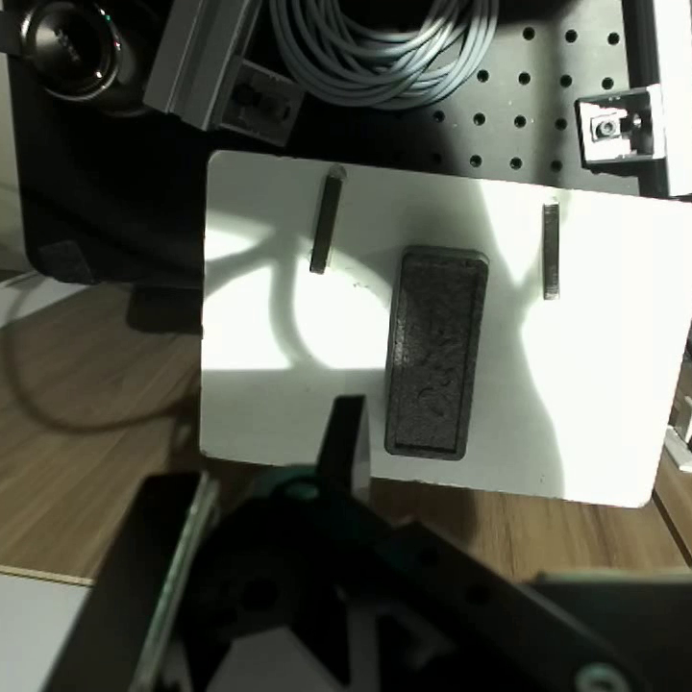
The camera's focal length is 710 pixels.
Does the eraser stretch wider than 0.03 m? Yes
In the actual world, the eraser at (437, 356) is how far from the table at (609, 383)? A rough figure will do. Approximately 0.11 m
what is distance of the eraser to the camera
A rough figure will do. Approximately 0.43 m
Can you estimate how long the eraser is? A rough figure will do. Approximately 0.13 m
